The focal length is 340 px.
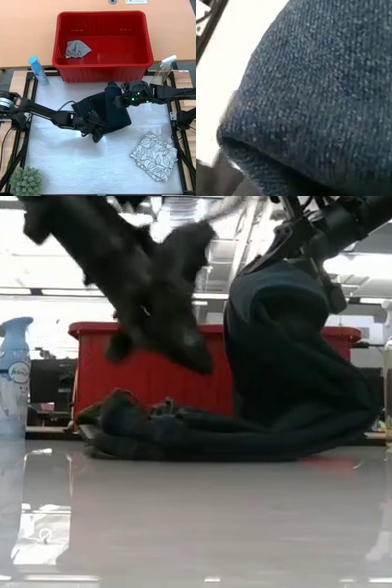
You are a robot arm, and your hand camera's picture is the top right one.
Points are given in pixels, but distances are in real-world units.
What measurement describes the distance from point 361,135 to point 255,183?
27mm

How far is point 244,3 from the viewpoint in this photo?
0.56 m

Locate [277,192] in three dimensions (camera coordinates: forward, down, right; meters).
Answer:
(0.078, 0.022, -0.004)

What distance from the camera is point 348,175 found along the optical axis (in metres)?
0.08

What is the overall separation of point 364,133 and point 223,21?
1.775 feet

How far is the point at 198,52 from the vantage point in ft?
1.96

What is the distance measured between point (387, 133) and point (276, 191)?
0.03 m

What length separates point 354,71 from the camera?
8.5 centimetres

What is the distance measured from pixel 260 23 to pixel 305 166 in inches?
17.95

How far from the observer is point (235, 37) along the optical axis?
0.55 m

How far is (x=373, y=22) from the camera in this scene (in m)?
0.09

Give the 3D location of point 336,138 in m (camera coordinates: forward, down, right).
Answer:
(0.081, 0.010, 0.010)

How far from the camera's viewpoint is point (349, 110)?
3.28 inches

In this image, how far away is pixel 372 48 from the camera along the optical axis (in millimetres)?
86

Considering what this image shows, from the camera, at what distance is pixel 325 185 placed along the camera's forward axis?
0.08 m

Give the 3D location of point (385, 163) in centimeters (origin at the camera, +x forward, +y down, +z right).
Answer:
(8.0, 1.5, 2.1)
